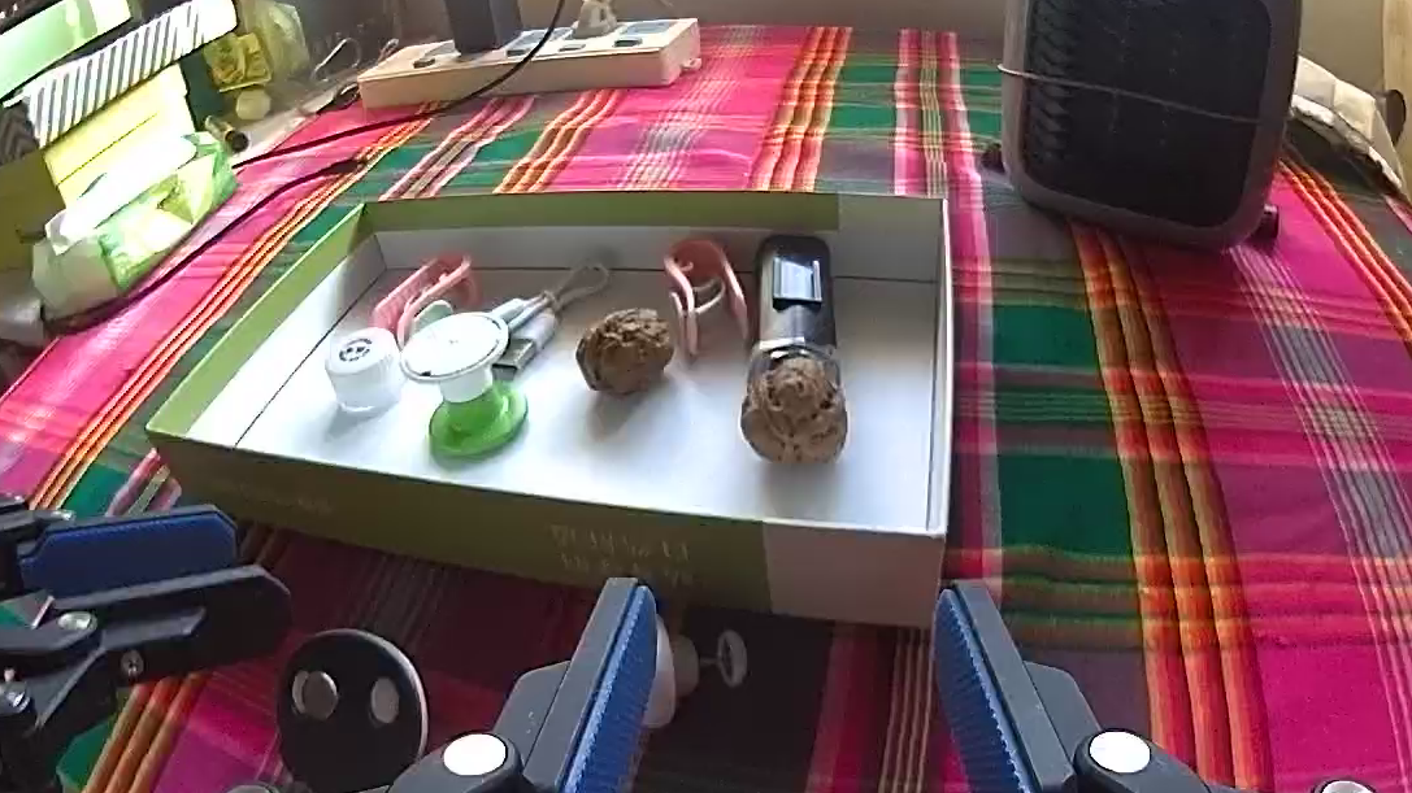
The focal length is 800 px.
From what you can see on screen, is the walnut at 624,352 up or down from the shallow box at 826,539?
Answer: up
Is the walnut slimmer than 6 centimetres? (Y/N)
Answer: Y
